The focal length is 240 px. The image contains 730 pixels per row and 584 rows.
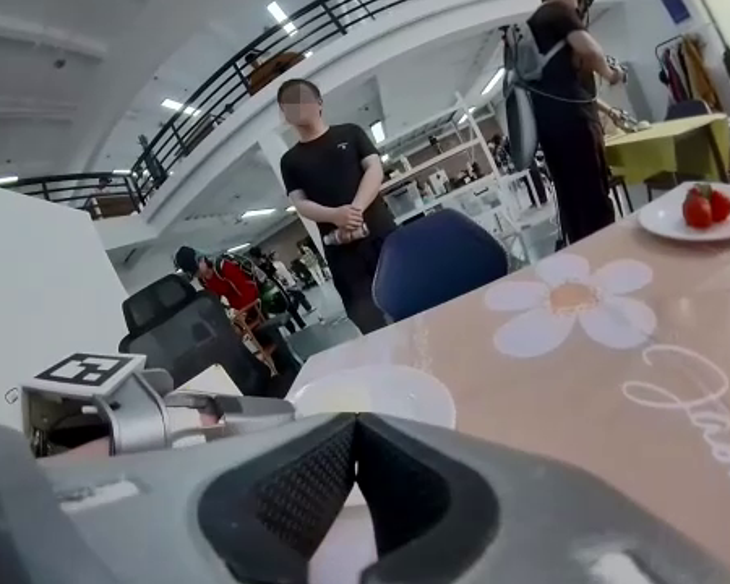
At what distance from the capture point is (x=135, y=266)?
3.134m

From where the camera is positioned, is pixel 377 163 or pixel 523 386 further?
pixel 377 163

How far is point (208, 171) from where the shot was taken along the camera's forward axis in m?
2.536

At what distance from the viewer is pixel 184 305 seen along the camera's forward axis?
94.8cm

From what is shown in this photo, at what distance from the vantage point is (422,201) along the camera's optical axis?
2483 millimetres

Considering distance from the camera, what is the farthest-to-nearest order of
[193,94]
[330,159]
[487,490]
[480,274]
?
1. [193,94]
2. [330,159]
3. [480,274]
4. [487,490]

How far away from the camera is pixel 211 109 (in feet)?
8.089

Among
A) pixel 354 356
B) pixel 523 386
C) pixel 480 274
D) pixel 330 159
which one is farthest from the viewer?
pixel 330 159

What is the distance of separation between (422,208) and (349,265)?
1.727m

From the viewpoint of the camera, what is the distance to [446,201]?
2.559m

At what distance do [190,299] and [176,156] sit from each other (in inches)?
126.26

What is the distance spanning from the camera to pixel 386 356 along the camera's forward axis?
26.9 centimetres

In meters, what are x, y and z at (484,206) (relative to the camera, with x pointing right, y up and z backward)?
(1.359, 0.964, -2.557)

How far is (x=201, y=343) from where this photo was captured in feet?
3.109

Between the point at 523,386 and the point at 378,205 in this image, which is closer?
the point at 523,386

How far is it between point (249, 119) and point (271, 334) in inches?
105.46

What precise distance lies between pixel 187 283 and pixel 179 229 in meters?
3.227

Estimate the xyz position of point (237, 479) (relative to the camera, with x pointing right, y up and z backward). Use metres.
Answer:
(-0.032, -0.048, -0.050)

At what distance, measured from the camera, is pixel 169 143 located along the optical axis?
103.71 inches

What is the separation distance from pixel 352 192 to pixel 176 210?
3131mm

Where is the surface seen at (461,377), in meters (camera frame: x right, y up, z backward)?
(0.079, -0.069, -0.187)

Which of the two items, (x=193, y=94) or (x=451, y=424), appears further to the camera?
(x=193, y=94)

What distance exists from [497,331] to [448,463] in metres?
0.181
